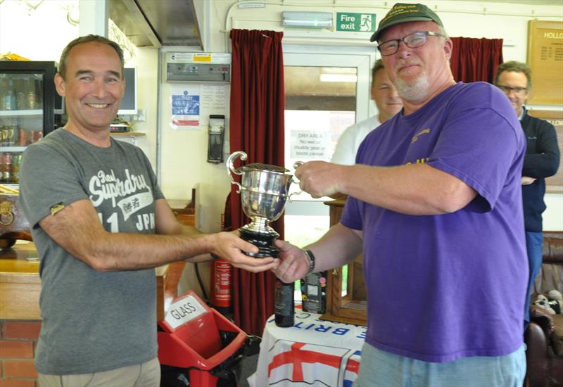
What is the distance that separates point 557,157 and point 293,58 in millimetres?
2559

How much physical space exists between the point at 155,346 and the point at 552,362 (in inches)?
115

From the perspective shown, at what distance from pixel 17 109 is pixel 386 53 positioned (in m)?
3.29

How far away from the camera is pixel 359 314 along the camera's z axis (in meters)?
2.53

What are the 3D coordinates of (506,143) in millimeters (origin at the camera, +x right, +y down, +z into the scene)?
(532, -119, 1232)

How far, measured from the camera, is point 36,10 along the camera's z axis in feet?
14.4

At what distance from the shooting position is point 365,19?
470 centimetres

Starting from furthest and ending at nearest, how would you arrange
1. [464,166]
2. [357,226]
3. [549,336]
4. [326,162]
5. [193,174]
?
[193,174] → [549,336] → [357,226] → [326,162] → [464,166]

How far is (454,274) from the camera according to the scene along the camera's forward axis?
49.8 inches

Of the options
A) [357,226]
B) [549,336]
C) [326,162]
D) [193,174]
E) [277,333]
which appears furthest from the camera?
[193,174]

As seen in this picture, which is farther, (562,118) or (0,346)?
(562,118)

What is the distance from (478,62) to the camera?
4684 millimetres

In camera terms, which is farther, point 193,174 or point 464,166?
point 193,174

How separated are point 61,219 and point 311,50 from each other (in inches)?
148

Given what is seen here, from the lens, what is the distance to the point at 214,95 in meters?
4.73

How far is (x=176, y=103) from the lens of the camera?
473 centimetres

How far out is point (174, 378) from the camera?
245 centimetres

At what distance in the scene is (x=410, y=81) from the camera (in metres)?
1.47

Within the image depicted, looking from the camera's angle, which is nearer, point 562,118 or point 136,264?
point 136,264

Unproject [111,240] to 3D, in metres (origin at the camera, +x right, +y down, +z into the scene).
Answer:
(-0.45, 0.13, 1.39)

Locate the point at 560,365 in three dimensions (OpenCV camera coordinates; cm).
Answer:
(185, 114, 345)

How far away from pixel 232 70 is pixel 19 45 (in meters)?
1.81

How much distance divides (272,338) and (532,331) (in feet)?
6.65
